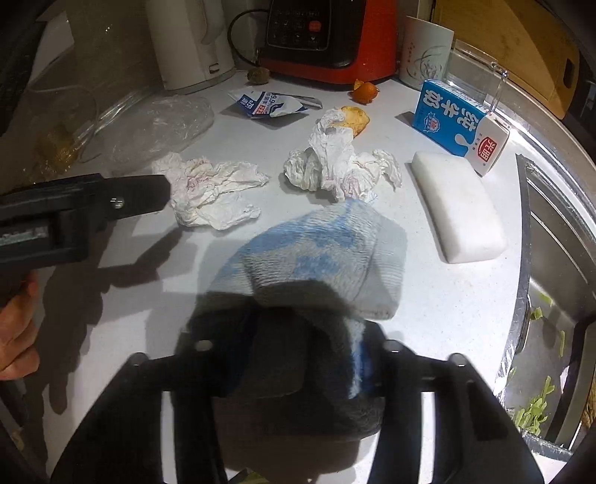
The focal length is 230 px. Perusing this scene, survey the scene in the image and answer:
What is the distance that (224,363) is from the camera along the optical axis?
0.077 metres

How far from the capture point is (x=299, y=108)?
0.223 meters

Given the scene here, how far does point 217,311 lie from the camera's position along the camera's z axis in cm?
9.9

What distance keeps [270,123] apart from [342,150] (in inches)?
4.89

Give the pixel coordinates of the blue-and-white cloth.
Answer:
(328, 257)

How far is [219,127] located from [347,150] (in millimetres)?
168

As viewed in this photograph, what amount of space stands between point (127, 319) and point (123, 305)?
13mm

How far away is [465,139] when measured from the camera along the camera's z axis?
0.565 ft

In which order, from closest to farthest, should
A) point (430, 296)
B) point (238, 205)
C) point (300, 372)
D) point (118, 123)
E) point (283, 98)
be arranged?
point (300, 372) < point (430, 296) < point (238, 205) < point (283, 98) < point (118, 123)

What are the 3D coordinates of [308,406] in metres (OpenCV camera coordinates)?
(0.006, 0.076, 0.090)

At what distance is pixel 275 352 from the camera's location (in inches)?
3.96

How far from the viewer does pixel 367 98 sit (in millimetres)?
238

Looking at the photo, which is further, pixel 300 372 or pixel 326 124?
pixel 326 124

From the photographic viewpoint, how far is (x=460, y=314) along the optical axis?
11.8cm

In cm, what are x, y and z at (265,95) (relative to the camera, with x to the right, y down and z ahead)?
(-3.9, -18.8, 24.2)

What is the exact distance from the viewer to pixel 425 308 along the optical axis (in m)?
0.123

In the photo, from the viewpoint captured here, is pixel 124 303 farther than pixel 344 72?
No

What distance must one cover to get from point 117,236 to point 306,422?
206mm
